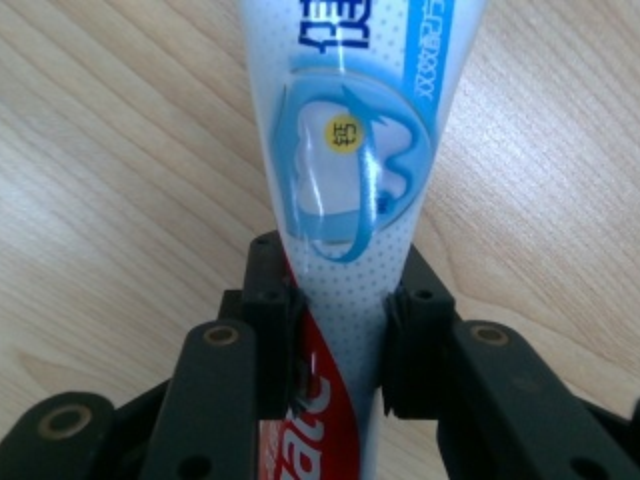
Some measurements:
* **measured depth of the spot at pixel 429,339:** 76 millimetres
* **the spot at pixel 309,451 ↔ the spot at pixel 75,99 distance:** 122 millimetres
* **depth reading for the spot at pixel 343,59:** 63 millimetres
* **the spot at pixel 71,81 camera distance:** 129 millimetres
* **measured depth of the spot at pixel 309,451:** 82 millimetres
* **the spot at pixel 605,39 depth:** 129 millimetres
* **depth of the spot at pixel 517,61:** 130 millimetres
